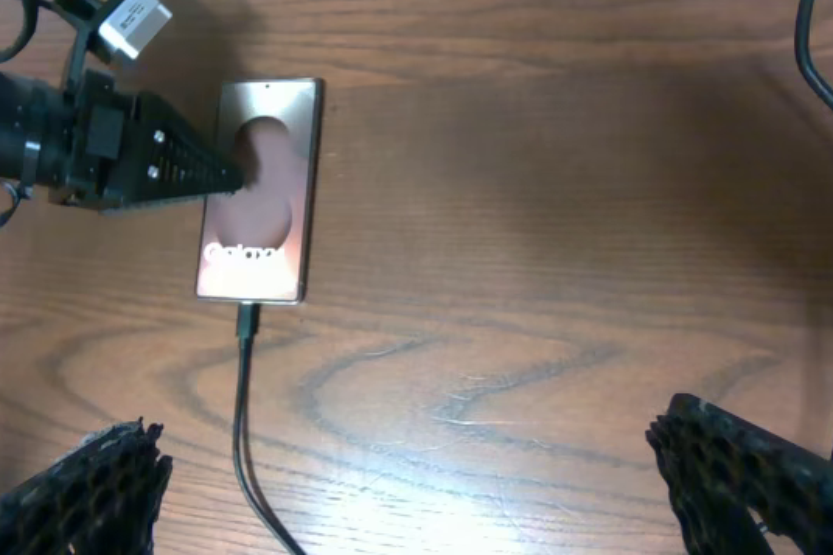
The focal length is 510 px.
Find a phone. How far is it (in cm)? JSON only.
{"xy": [257, 219], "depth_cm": 36.0}
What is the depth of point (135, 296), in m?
0.373
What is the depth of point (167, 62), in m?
0.406
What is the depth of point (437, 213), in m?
0.334
